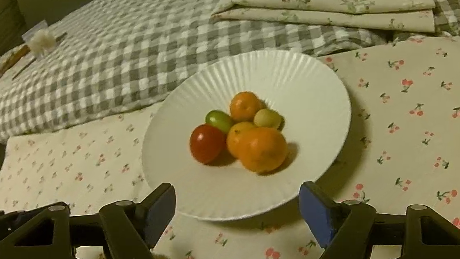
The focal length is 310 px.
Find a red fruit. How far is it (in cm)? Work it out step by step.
Position in the image: (207, 142)
Edge pixels: (194, 159), (217, 129)
Size in pixels = √((217 - 194)² + (159 - 129)²) = 38 px
Real size ≈ 3.8 cm
Distance = focal length · real size / size in pixels = 310 · 3.8 / 38 = 31.0 cm
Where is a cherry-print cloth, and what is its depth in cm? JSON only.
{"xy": [434, 127], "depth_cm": 24.1}
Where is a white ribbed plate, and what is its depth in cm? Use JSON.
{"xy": [302, 81], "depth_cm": 31.8}
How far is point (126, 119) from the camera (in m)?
0.426
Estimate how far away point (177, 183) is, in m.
0.282
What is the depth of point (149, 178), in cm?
28.1
